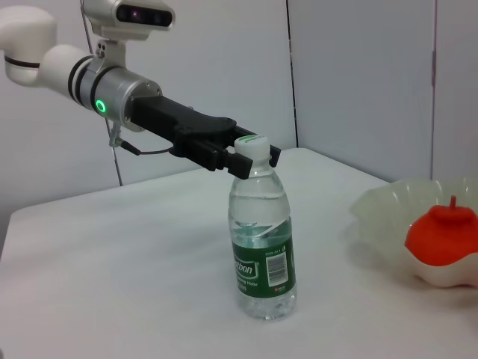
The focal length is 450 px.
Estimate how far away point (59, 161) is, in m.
0.84
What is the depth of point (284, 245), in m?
0.42
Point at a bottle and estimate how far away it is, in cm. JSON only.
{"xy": [259, 209], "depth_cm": 40.6}
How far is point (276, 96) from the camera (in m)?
0.99
